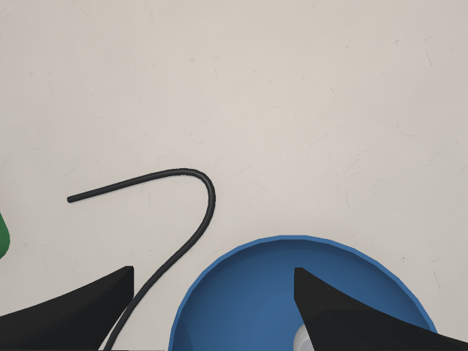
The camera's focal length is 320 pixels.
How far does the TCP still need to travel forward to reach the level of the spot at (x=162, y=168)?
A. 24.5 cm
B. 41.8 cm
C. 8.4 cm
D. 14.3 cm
D
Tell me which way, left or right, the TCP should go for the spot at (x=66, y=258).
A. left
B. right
A
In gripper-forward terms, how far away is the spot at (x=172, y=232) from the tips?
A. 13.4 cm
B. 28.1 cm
A
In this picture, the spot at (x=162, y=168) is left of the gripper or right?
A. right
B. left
B
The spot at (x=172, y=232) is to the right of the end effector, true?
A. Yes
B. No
B
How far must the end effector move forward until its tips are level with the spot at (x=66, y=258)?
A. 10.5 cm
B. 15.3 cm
B
